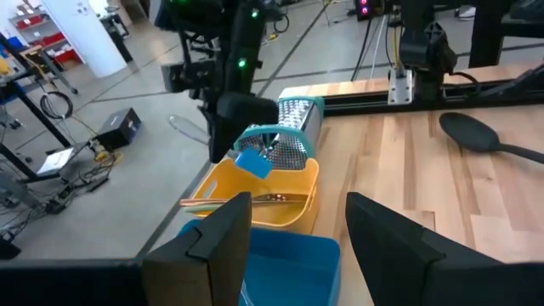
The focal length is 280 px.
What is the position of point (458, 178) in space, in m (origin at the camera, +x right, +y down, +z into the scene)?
(0.299, 0.037, 0.443)

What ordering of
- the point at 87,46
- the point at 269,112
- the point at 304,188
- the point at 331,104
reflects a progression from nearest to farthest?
the point at 269,112 → the point at 304,188 → the point at 331,104 → the point at 87,46

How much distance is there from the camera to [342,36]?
3.70 meters

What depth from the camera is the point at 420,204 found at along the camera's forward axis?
0.43 m

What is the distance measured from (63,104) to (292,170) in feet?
10.92

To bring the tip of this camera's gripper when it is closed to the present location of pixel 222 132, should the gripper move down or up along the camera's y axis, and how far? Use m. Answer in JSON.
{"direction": "up", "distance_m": 0.049}

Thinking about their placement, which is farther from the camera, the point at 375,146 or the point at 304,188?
the point at 375,146

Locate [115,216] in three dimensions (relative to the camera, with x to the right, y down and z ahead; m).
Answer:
(-1.239, 0.473, 2.127)

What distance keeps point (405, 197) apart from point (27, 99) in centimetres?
339.1

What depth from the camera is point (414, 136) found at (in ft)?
1.80

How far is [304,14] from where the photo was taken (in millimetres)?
5057

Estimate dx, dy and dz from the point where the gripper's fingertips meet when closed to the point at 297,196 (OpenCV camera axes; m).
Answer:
(0.030, 0.055, 0.385)

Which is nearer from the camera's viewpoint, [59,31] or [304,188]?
[304,188]

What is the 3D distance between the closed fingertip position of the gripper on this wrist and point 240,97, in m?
0.20

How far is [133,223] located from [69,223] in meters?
0.66

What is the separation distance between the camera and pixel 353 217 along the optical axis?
9.9cm

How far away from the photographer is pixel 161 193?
2190 mm

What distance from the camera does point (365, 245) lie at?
8.9cm

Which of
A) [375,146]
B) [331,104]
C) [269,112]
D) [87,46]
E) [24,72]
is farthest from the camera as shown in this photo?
[87,46]

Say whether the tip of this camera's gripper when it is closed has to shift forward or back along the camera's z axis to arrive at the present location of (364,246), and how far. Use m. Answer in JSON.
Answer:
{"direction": "back", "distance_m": 0.020}

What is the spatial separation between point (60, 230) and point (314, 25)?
4.26 meters

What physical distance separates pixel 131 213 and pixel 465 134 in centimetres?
220.7

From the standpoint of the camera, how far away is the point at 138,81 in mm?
4742

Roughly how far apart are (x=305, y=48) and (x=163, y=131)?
218.5 centimetres

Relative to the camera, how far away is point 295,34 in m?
4.35

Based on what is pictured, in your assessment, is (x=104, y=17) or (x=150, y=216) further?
(x=104, y=17)

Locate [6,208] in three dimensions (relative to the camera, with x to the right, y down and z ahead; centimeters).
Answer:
(-239.5, 47.5, 243.8)
